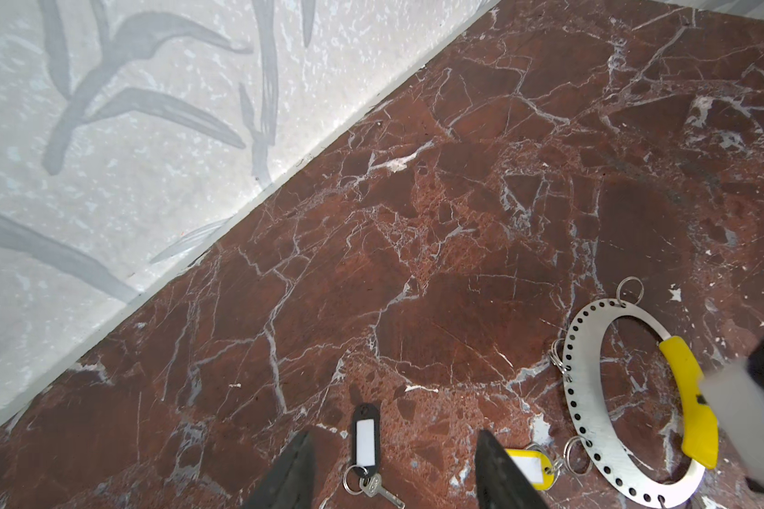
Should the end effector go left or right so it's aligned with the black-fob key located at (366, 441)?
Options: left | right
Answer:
left
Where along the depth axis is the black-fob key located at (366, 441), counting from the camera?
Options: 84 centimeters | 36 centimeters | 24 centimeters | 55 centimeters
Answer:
24 centimeters
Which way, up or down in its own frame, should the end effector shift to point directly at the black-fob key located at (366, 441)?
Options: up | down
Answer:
down
